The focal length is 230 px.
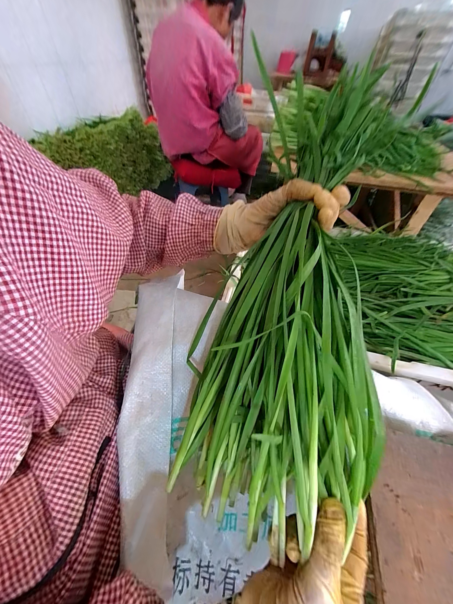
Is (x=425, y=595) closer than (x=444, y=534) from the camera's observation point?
Yes

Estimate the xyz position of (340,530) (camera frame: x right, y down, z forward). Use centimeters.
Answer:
(8.3, 16.5, 16.7)

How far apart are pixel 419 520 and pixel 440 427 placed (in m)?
0.13

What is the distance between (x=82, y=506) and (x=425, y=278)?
0.68 m

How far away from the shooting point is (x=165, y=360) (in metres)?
0.29

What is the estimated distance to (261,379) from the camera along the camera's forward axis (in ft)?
0.67

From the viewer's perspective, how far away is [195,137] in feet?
3.39

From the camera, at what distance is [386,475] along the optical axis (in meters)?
0.22

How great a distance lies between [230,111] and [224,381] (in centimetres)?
123.4

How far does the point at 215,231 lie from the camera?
0.32 meters

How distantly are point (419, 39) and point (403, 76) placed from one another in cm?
22.0

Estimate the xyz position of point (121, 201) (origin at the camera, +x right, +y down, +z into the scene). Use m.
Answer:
(-0.130, -0.125, 0.284)

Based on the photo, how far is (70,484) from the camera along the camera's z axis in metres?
0.22

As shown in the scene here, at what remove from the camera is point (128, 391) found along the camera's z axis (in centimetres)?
28.0

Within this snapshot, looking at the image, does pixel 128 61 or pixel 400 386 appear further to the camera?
pixel 128 61

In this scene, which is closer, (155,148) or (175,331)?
(175,331)

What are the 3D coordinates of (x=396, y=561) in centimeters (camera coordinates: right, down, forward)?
(13.4, 20.4, 18.1)

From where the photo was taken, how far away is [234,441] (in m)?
0.21

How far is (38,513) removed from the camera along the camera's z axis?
0.20 metres

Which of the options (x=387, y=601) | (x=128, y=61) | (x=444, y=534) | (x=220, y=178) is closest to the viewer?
(x=387, y=601)

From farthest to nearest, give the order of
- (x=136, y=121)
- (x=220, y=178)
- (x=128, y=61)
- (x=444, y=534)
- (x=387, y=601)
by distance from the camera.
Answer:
(x=128, y=61), (x=136, y=121), (x=220, y=178), (x=444, y=534), (x=387, y=601)

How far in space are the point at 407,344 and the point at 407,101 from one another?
7.720ft

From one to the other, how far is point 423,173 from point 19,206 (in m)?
0.85
